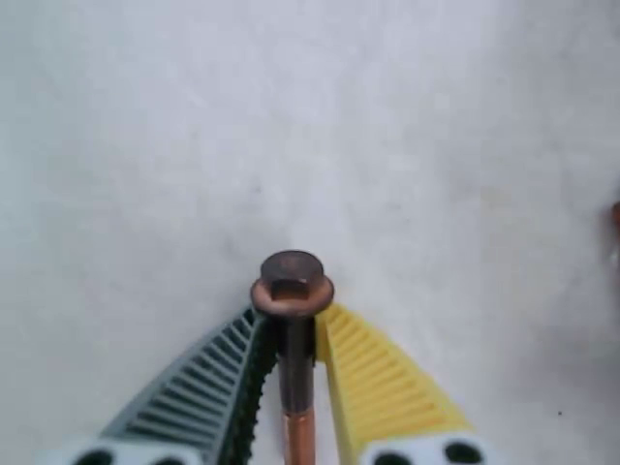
What's the camera depth reading for the bolt at (292, 283)? (in millimeters) Digits only. -> 111
What's the distance to the point at (463, 291) from the camera position? (in millimeters) Digits only. -> 134
Give me the depth of the point at (341, 105). (in millimeters) Digits only. -> 131
What's the camera depth reading for the point at (82, 355)? (in millimeters) Digits only. -> 147
Is the point at (359, 108) more remote from the camera than the point at (137, 426)? Reply YES or NO. -> YES
